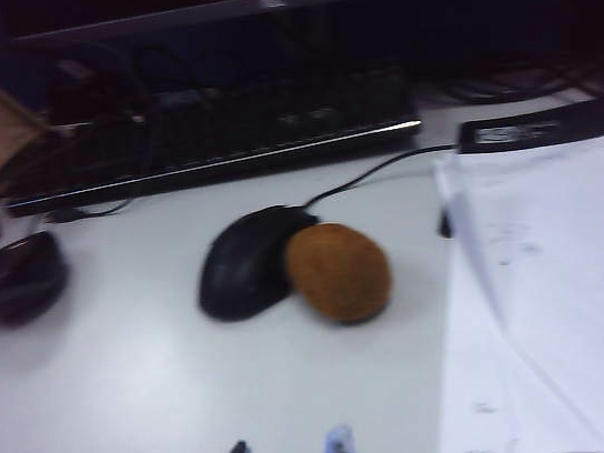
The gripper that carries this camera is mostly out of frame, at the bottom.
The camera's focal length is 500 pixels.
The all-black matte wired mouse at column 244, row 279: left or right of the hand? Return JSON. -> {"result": "left"}
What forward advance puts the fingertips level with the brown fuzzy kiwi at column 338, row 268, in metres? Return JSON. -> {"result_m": 0.181}
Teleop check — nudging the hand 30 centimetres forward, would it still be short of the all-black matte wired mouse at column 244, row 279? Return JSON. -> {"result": false}
